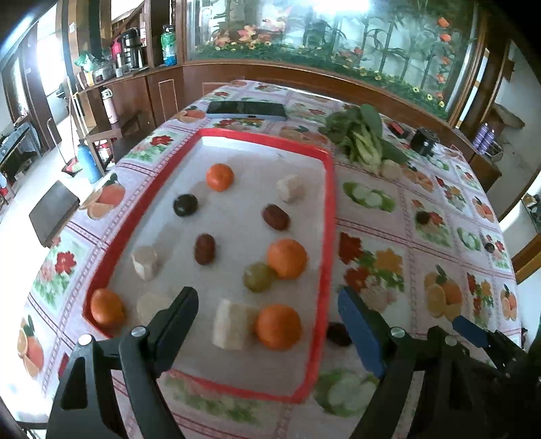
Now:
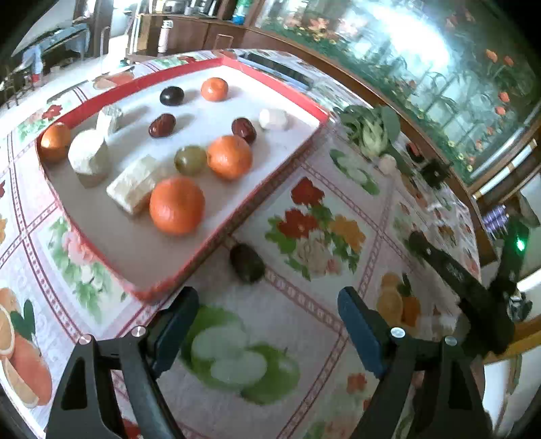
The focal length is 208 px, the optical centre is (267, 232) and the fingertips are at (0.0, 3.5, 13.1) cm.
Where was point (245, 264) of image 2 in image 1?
[339, 337]
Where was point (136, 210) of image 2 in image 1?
[246, 345]
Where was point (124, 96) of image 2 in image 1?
[136, 223]
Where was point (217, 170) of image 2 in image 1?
[286, 277]
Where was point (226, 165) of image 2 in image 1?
[293, 272]
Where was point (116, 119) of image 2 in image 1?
[156, 263]
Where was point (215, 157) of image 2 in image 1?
[281, 269]
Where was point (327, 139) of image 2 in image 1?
[336, 175]
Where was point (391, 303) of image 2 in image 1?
[436, 296]
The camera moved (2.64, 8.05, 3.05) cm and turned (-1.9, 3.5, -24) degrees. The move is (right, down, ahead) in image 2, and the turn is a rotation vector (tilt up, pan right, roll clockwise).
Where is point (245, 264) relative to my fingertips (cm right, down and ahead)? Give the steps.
Match in image 1: (339, 337)
Lens distortion: too large to triangulate
Estimated depth ≈ 12.7 cm
Right of the camera = (x - centre x) · depth / focal length = (245 - 267) · 12.7 / 208 = -1.3 cm
Down from the camera = (y - centre y) · depth / focal length = (264 - 232) · 12.7 / 208 = 2.0 cm
Offset = (right, down, depth) - fingertips = (-1.3, 2.0, 12.7) - (0.0, 3.5, 13.1) = (-1.3, -1.5, -0.4) cm
Between the fingers? maybe
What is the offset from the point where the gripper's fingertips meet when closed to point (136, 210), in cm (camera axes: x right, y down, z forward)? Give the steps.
Match in image 1: (246, 345)
Lens distortion: too large to triangulate
Estimated depth ≈ 11.1 cm
Right of the camera ≈ -8.2 cm
Down from the camera ≈ -1.4 cm
Offset = (right, down, depth) - fingertips = (-8.2, -1.4, 11.1) - (0.0, 3.5, 13.1) = (-8.2, -4.9, -2.0) cm
Between the fingers? no
